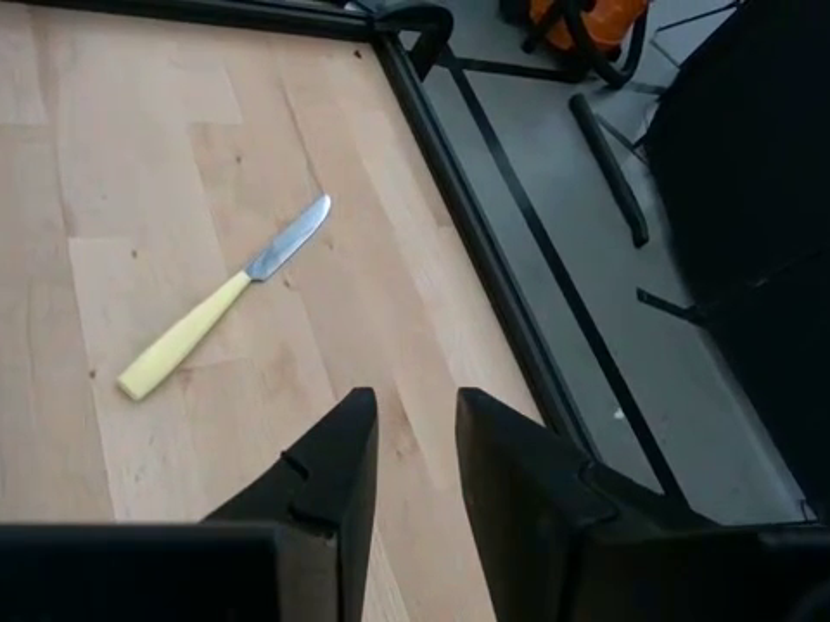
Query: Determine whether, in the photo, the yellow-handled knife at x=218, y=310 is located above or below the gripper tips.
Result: above
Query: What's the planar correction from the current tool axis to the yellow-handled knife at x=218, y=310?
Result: left 10.1 centimetres / down 6.8 centimetres
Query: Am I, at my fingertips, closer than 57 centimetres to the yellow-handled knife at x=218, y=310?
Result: yes
